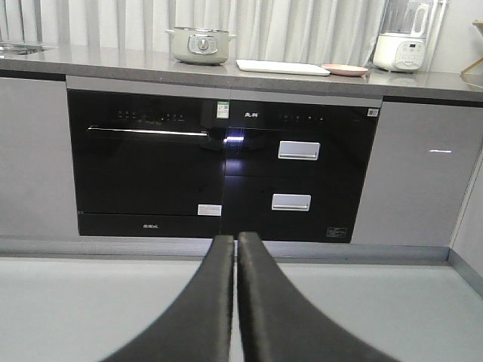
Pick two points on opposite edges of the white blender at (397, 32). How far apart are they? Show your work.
True size ≈ 22.4 cm
Edge pixels: (381, 30), (425, 37)
Size in pixels = √((425 − 381)² + (37 − 30)²) = 45 px
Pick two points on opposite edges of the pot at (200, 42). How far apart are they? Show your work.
True size ≈ 13.5 cm
Edge pixels: (199, 63), (201, 28)
Size in pixels = √((201 − 199)² + (63 − 28)²) = 35 px
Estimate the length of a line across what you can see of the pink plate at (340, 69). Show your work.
True size ≈ 18.7 cm
Edge pixels: (321, 67), (365, 72)
Size in pixels = √((365 − 321)² + (72 − 67)²) = 44 px
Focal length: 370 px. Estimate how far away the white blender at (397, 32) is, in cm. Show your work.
Distance = focal length × true size / size in pixels = 370 × 22.4 / 45 = 184.2 cm
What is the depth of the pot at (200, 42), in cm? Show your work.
Distance = focal length × true size / size in pixels = 370 × 13.5 / 35 = 142.7 cm
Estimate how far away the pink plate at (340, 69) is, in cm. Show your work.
Distance = focal length × true size / size in pixels = 370 × 18.7 / 44 = 157.2 cm
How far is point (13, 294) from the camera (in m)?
1.378
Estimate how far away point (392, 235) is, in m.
1.682
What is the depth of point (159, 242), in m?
1.619
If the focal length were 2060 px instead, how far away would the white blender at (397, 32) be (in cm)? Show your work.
Distance = focal length × true size / size in pixels = 2060 × 22.4 / 45 = 1025.4 cm
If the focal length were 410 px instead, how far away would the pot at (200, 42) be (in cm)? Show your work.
Distance = focal length × true size / size in pixels = 410 × 13.5 / 35 = 158.1 cm
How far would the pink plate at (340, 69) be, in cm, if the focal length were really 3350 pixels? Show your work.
Distance = focal length × true size / size in pixels = 3350 × 18.7 / 44 = 1423.8 cm
